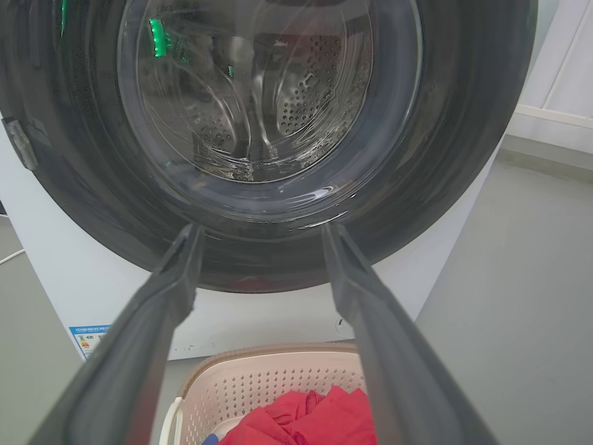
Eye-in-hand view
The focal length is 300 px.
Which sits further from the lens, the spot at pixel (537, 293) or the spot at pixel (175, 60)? spot at pixel (537, 293)
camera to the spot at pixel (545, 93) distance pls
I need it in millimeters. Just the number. 1529
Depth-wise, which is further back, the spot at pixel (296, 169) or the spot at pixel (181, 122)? spot at pixel (296, 169)
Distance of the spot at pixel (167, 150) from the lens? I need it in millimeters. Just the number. 341
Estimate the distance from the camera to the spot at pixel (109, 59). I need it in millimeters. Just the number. 260
